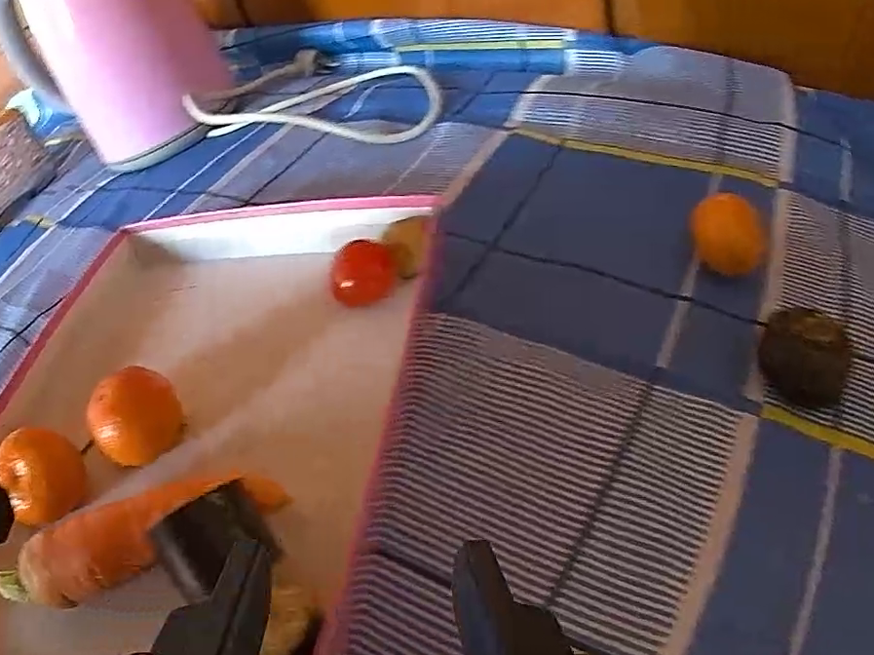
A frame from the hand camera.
If a bug swapped left and right in a detector, which object would it wrongly call the left one, the dark round fruit at [803, 351] or the red tomato at [364, 267]?
The dark round fruit
Suppose a robot must pull the pink-rimmed tray at [284, 377], not push it, so it lines up with the image centre. Which side of the pink-rimmed tray at [284, 377] should the gripper hold, right or left?
Right
Which side of centre, right or left, is the only one the dark round fruit at [803, 351] is present in?
Right
